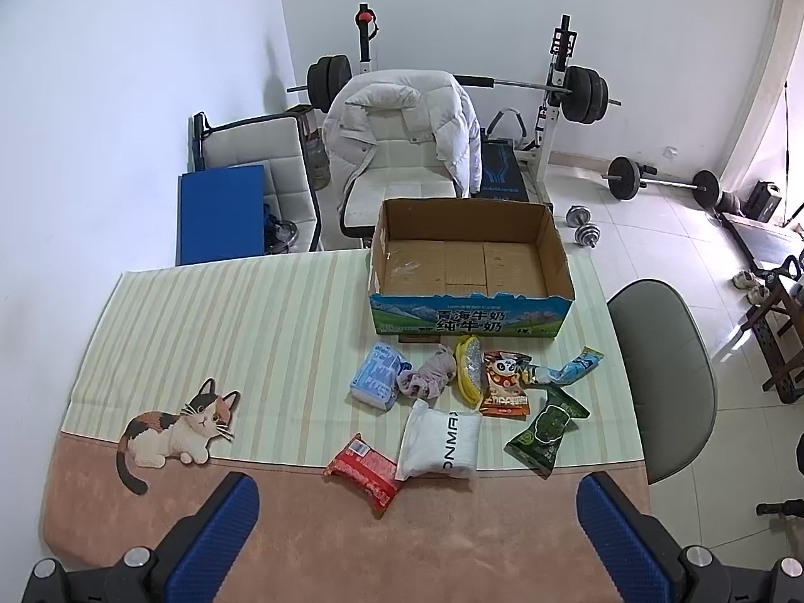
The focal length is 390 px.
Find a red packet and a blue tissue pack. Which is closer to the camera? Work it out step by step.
Red packet: at (364, 477), depth ≈ 52.9 cm
Blue tissue pack: at (374, 374), depth ≈ 60.3 cm
Compare the depths: 52.9 < 60.3
Answer: red packet
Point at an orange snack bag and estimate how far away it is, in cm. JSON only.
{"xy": [504, 387], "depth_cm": 61.1}
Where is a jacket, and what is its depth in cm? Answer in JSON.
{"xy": [451, 127], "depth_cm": 129.0}
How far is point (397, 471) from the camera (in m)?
0.539
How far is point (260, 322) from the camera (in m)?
0.710
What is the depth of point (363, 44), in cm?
142.4
